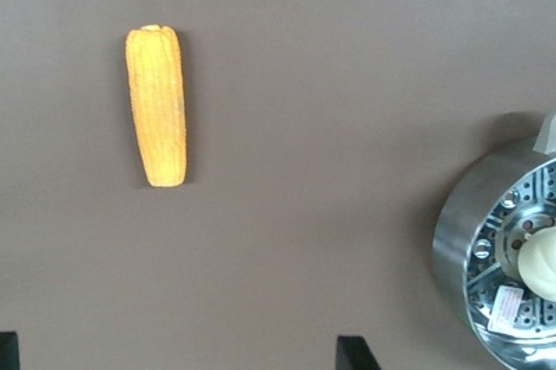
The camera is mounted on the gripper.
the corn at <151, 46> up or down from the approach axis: up
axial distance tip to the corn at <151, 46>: 34.1 centimeters
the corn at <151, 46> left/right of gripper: left
